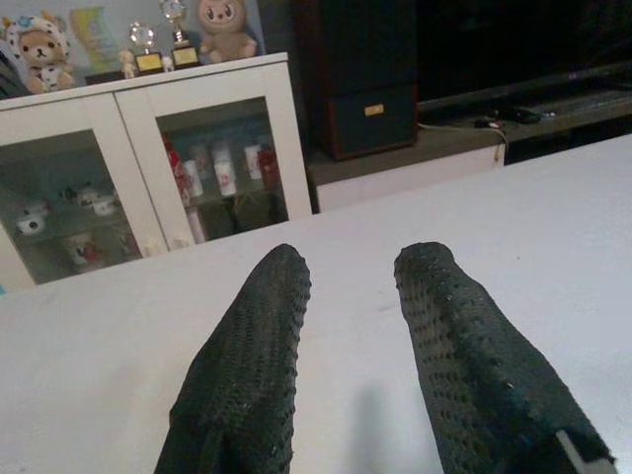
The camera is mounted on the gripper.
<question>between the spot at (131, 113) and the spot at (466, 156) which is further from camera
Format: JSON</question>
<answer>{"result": "spot at (466, 156)"}</answer>
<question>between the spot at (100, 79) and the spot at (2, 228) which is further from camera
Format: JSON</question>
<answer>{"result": "spot at (100, 79)"}</answer>
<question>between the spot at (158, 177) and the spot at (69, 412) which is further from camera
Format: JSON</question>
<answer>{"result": "spot at (158, 177)"}</answer>
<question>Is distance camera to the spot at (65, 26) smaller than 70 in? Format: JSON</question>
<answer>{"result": true}</answer>
